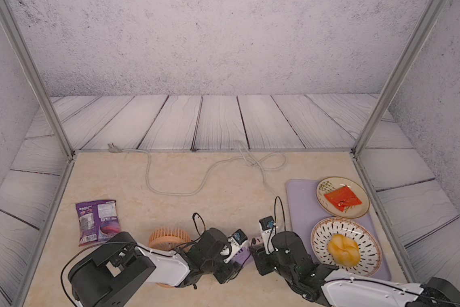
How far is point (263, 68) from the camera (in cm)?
99.8
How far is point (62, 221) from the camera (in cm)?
103.2
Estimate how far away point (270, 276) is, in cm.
90.3
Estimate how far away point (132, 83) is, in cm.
104.5
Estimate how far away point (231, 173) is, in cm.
116.7
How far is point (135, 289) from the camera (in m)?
0.509
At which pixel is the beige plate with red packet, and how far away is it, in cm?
(342, 196), 106.4 cm
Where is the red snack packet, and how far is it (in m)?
(342, 197), 1.052 m
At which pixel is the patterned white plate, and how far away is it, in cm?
(328, 227), 98.3 cm
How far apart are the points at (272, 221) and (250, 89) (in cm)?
50.2
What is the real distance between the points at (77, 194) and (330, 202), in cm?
89.6
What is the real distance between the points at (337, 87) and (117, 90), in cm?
76.1
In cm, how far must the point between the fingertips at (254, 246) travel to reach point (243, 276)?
9.6
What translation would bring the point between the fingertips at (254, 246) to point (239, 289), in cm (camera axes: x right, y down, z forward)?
-4.9, 11.7, -1.9
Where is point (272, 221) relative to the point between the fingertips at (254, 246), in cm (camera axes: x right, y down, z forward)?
2.2, -9.2, -11.9
